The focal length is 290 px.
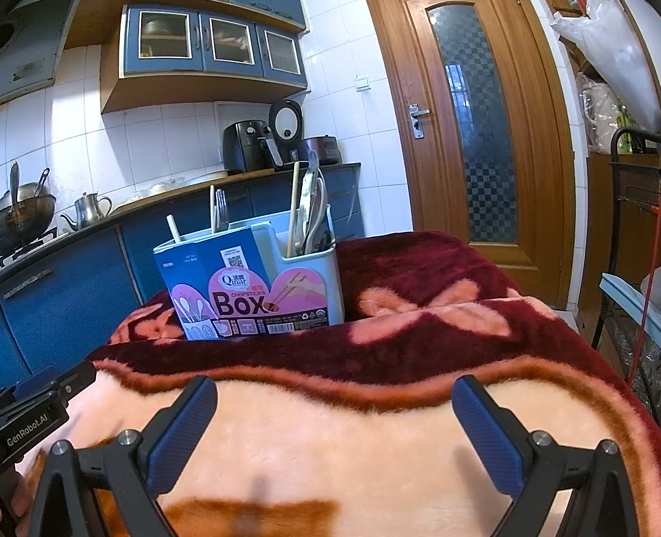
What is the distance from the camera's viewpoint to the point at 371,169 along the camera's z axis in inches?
58.33

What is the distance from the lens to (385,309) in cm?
31.0

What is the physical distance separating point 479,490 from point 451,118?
55.76 inches

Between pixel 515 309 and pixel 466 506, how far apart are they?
0.192 m

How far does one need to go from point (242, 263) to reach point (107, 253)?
0.560 m

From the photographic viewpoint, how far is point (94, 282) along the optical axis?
0.515m

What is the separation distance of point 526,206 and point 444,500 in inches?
54.64

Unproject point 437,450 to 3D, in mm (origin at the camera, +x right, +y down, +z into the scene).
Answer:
(56, 92, 118)

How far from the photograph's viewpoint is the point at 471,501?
8.3 cm

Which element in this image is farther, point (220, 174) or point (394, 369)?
point (220, 174)

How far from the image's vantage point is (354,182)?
4.968 feet

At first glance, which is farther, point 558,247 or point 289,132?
point 289,132

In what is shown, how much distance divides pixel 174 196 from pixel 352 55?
126.0 cm

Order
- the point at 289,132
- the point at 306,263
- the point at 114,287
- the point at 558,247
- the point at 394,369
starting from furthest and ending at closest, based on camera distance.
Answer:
the point at 289,132 → the point at 558,247 → the point at 114,287 → the point at 306,263 → the point at 394,369

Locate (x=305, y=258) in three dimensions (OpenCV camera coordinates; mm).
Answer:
(-22, -9, 251)

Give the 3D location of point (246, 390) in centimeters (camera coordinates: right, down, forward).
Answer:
(-6.4, 9.0, 19.3)

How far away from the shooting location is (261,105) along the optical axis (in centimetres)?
154.5

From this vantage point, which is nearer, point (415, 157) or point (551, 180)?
point (551, 180)

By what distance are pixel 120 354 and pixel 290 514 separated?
1.012ft

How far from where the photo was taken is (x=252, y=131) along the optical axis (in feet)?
3.723

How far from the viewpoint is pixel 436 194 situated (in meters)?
1.315

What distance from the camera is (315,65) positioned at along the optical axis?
1383 millimetres

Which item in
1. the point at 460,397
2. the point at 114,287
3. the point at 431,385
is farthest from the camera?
the point at 114,287
